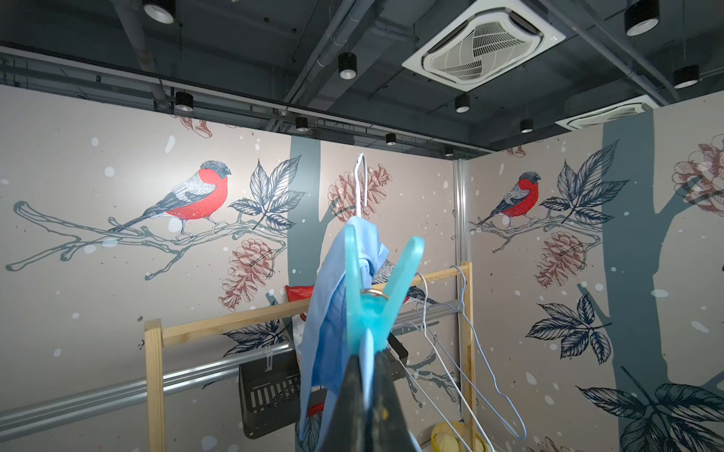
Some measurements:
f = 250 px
| farther from camera (the spot at (556, 387) vs the spot at (206, 298)) | The spot at (556, 387) |
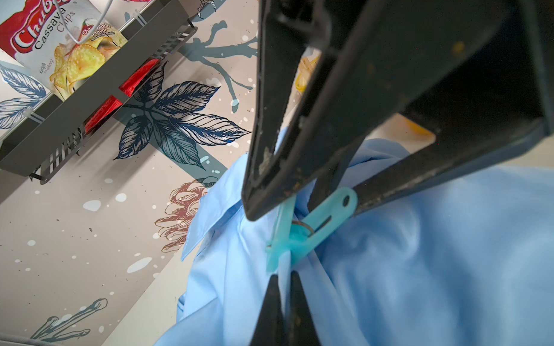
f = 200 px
| farther from camera (the spot at (387, 192) vs the spot at (196, 194)) | The spot at (196, 194) |
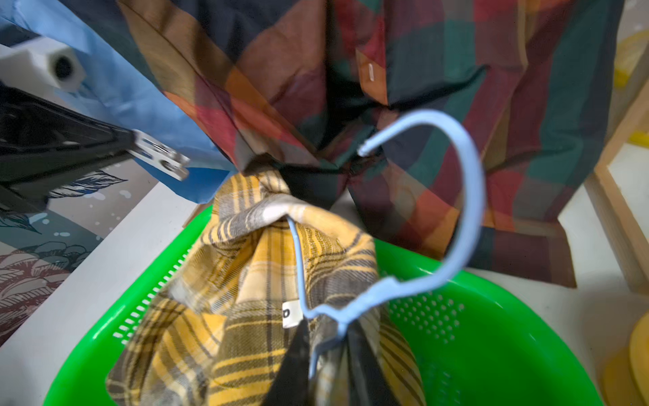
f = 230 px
| farther from camera (the spot at (96, 218) vs the spot at (107, 306)) | The spot at (96, 218) |
